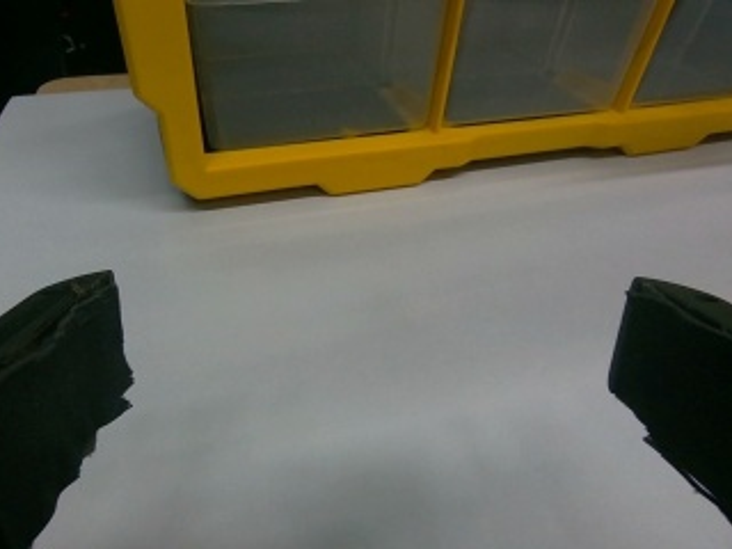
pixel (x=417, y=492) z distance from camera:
0.14 m
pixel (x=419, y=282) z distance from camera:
0.21 m
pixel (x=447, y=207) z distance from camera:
0.26 m
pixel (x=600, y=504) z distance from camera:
0.14 m
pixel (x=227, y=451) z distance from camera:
0.14 m
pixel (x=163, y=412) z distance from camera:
0.15 m
